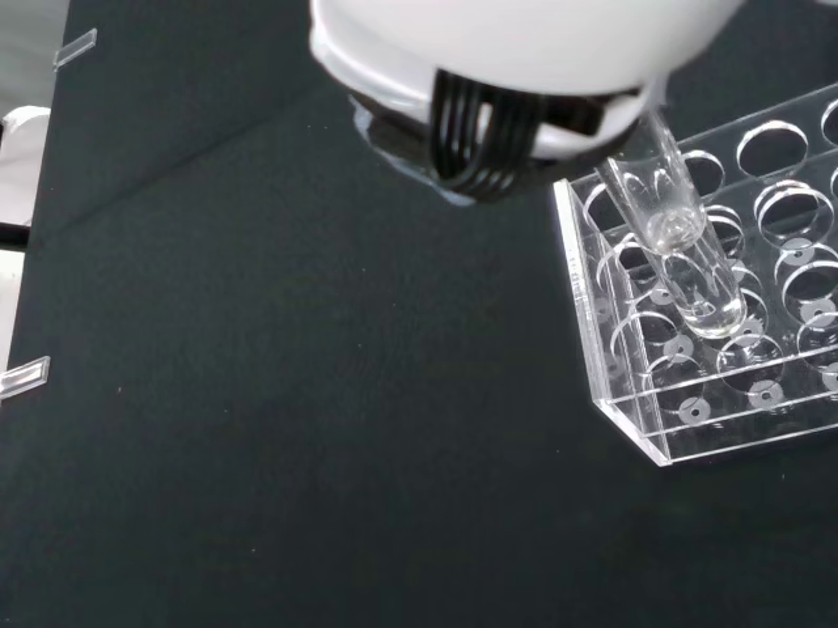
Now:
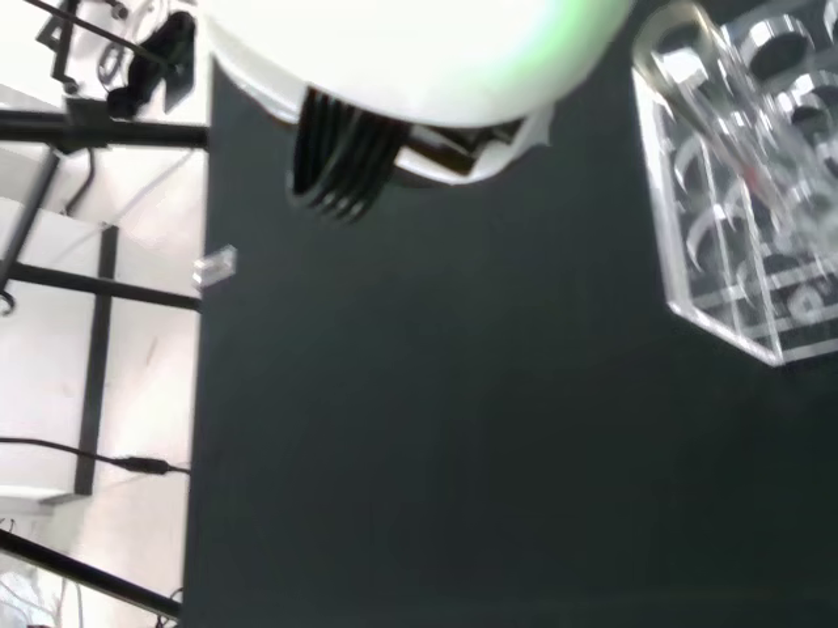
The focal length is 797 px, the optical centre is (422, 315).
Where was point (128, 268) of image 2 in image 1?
out of view
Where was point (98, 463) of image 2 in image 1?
out of view
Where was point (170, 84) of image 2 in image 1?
out of view
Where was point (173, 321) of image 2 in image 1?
out of view
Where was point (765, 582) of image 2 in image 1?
out of view
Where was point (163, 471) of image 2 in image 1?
out of view
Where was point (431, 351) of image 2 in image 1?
[282, 474]
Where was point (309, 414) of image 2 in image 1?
[129, 546]
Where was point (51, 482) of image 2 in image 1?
out of view
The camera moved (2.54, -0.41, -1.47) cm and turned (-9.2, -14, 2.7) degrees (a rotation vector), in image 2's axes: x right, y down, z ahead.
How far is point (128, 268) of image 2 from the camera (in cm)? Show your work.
Match in image 1: out of view, so can't triangulate
Depth by eye ~ 225.8 cm
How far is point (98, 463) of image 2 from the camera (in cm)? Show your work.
Match in image 1: out of view, so can't triangulate
Depth by eye ~ 212.8 cm
